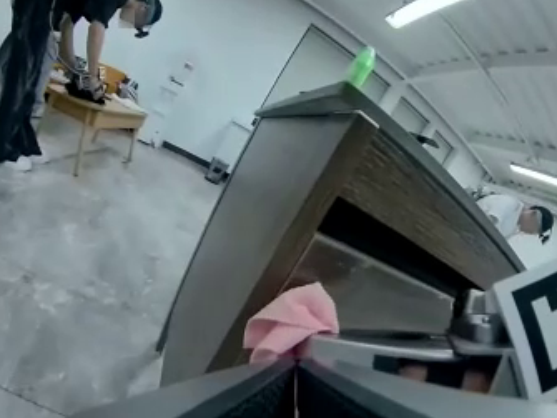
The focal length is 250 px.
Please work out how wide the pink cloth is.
Approximately 0.035 m
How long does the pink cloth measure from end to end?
Approximately 0.069 m
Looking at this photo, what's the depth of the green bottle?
Approximately 0.417 m
